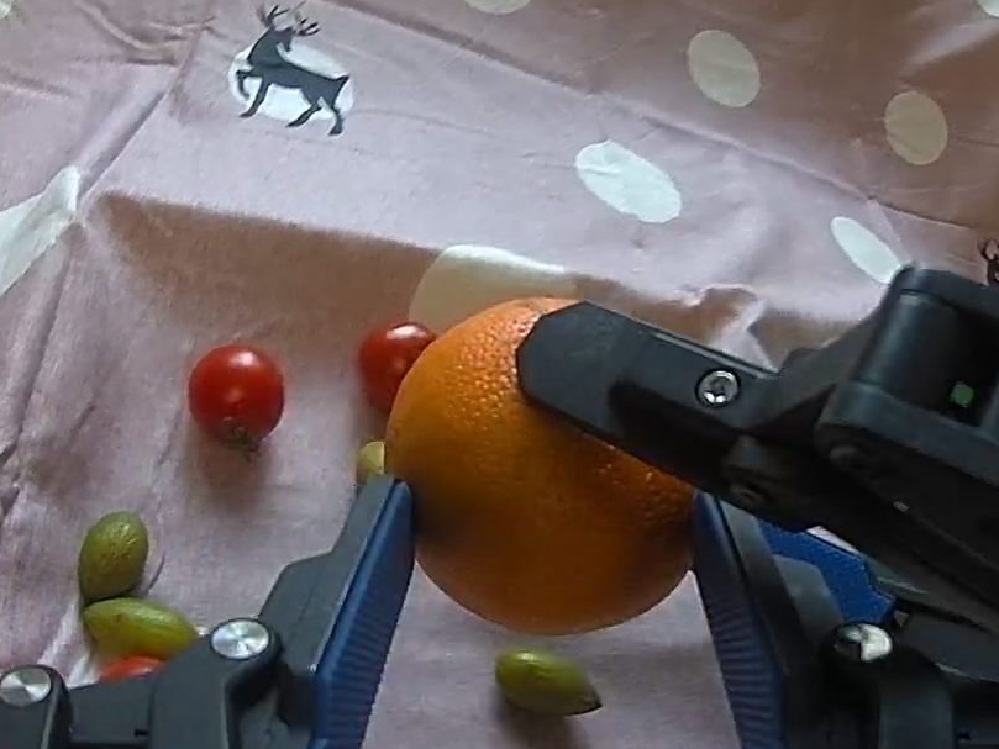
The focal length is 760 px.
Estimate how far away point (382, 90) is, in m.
0.39
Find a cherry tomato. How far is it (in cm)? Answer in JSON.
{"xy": [231, 386], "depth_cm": 20.8}
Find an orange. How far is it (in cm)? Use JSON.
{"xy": [547, 532], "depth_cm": 11.1}
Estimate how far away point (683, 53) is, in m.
0.54
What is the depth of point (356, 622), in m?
0.08
